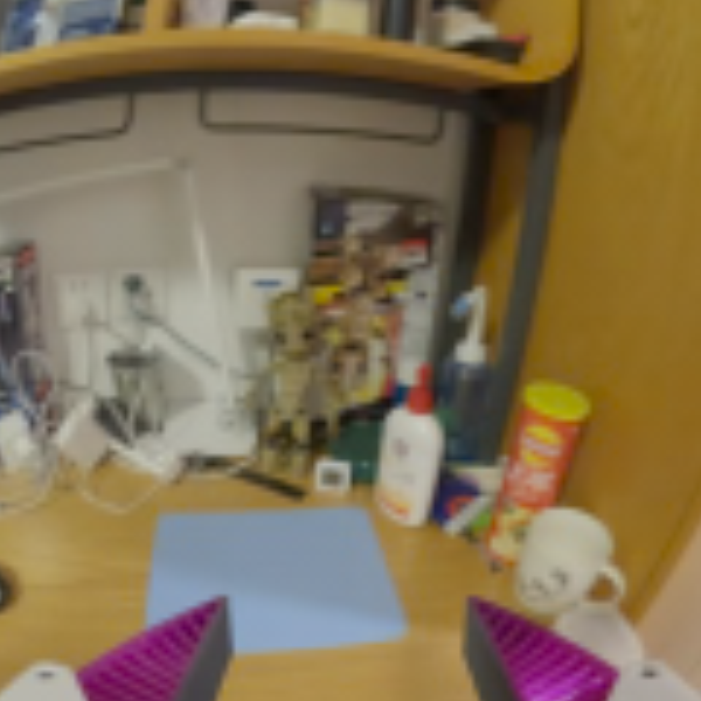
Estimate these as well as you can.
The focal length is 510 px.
1. Point to the orange-lidded can. It may not be in the frame, in which case answer skip.
[546, 446]
2. Which is the more distant of point [113, 20] and point [622, 616]?
Point [622, 616].
3. Roughly how far is point [330, 616] from the white bottle at [411, 458] in the actual scene? Spell it out. It may not be in the frame, in which case answer skip.
Twenty centimetres.
4. Give an estimate of the distance between the wooden desk at [14, 627] and point [230, 540]. Spell it out. It may not be in the frame, in which case answer skip.
Twenty-eight centimetres.
